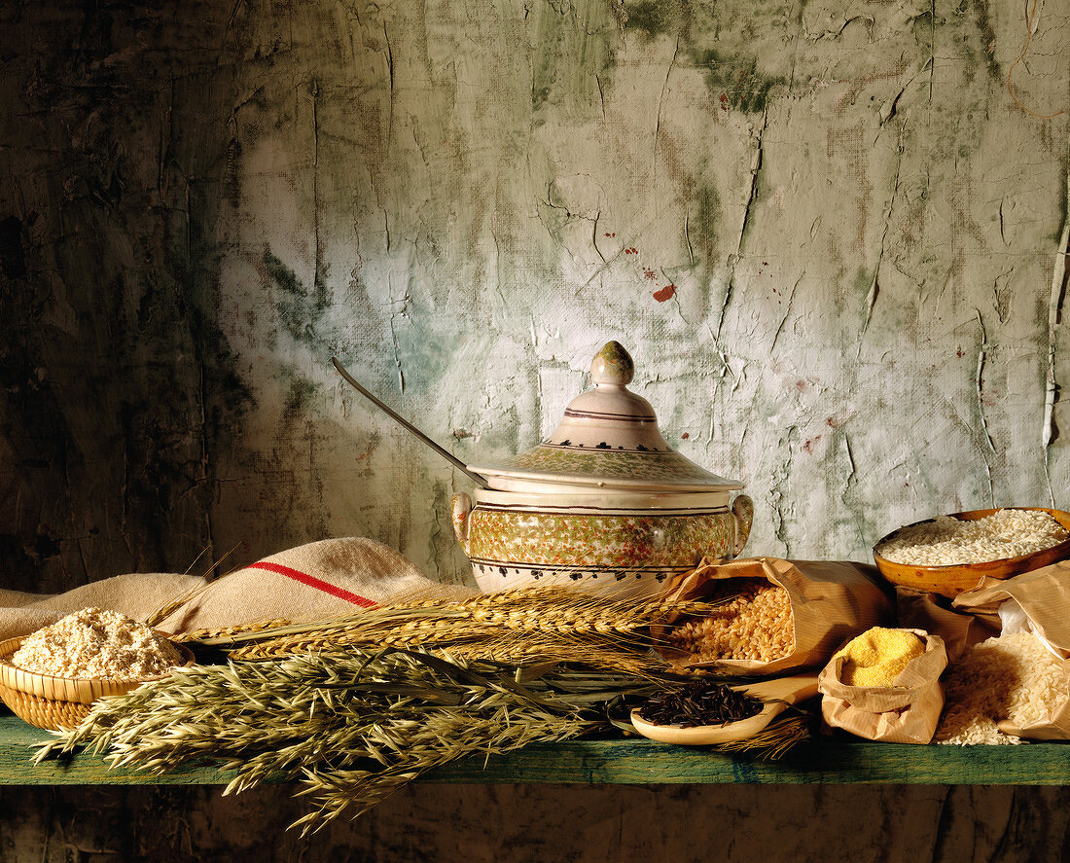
The segment joining the wooden spoon near (736, 728) and the tureen lid near (607, 443) has a length of 0.4 metres.
Lengthwise, the tureen lid near (607, 443) comes in at around 0.3 metres.
From the lens, the tureen lid near (607, 443) is about 1.3 metres away.
The ceramic soup tureen near (600, 500) is roughly 0.3 metres across.
